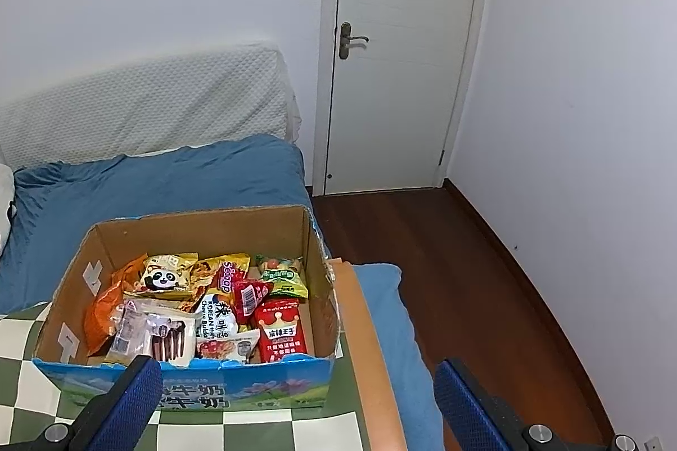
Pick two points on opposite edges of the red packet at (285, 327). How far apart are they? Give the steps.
Real size ≈ 5.6 cm
Edge pixels: (260, 332), (301, 325)
Size in the image = √((301 − 260)² + (332 − 325)²) = 42 px
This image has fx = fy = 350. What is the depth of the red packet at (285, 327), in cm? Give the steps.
Depth = focal length × real size / size in the image = 350 × 5.6 / 42 = 46.7 cm
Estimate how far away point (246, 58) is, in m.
1.38
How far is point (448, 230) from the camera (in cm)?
192.5
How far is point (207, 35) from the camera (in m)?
1.32
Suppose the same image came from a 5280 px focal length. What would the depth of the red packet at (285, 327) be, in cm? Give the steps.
Depth = focal length × real size / size in the image = 5280 × 5.6 / 42 = 704.0 cm
